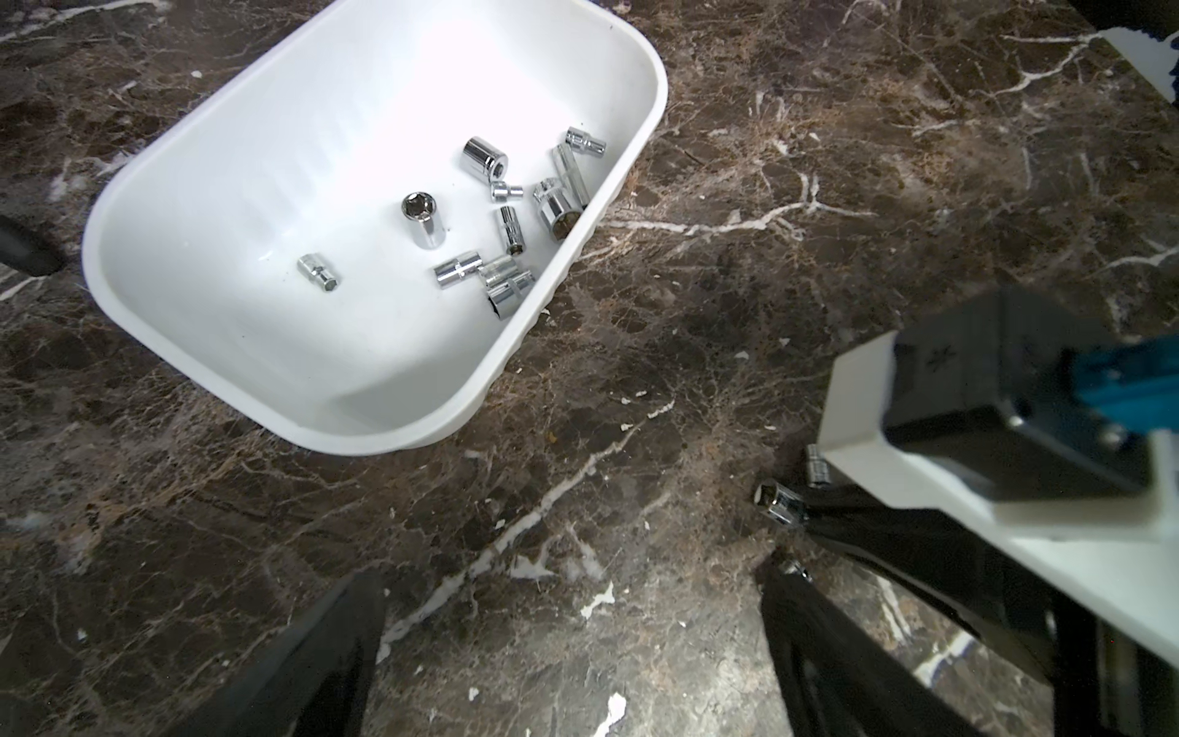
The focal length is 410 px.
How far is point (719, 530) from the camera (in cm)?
20.4
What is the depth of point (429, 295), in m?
0.226
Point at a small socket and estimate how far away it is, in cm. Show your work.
Location: (313, 267)
Endpoints: (302, 257), (334, 288)
Size in pixels = √((334 - 302)² + (288 - 257)²) = 45 px
Actual size ≈ 2.3 cm
Depth = focal length · actual size / size in pixels = 410 · 2.3 / 45 = 21.0 cm
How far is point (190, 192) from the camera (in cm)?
17.8
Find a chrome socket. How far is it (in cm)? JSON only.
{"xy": [485, 159], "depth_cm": 24.2}
